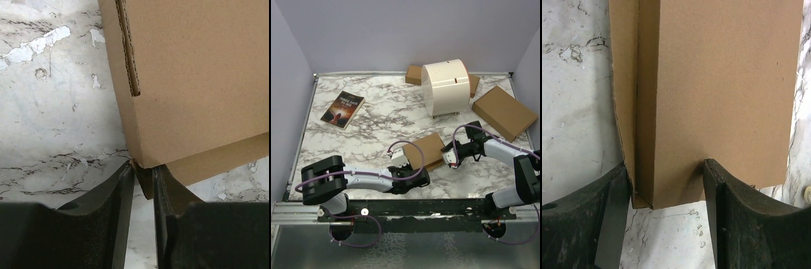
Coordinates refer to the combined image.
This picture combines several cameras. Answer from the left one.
| viewer distance to the spot at pixel x=36, y=128 | 132 millimeters |
| line length the spot at pixel x=207, y=122 to the paper box at pixel x=224, y=73 | 31 millimeters |
| direct distance the spot at pixel x=52, y=184–the spot at pixel x=54, y=171 | 9 millimeters |
| estimated 3D distance, the spot at pixel x=30, y=205 to the spot at pixel x=65, y=160 | 108 millimeters |
| the spot at pixel x=54, y=171/the spot at pixel x=30, y=205 closer to camera | The spot at pixel x=30, y=205 |
